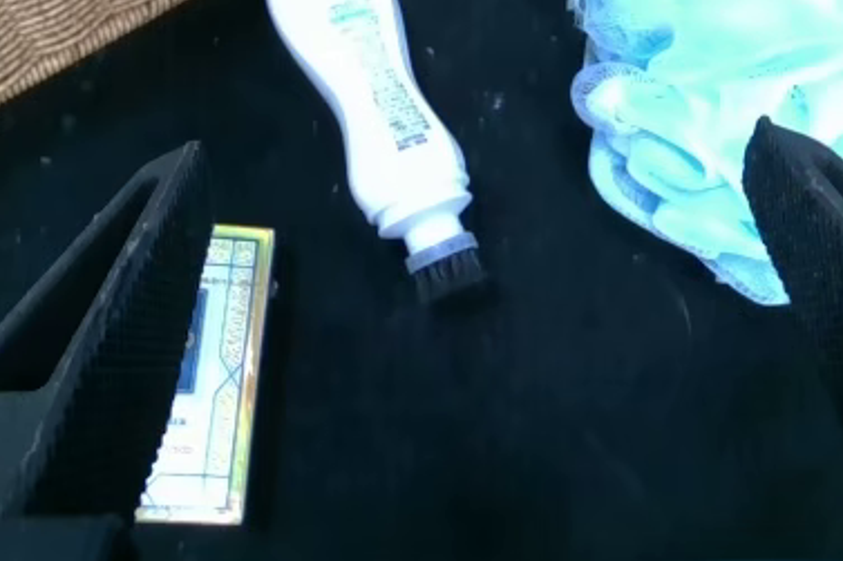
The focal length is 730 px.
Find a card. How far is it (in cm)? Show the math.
Location: (213, 374)
Opposite edges: (190, 523), (227, 226)
Apparent size = √((227 − 190)² + (523 − 226)²) = 299 px
Real size ≈ 9.5 cm
Distance from the camera = focal length × real size ÷ apparent size = 730 × 9.5 ÷ 299 = 23.2 cm
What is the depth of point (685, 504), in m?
0.261
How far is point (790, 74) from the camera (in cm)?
21.8
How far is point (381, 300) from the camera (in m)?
0.271
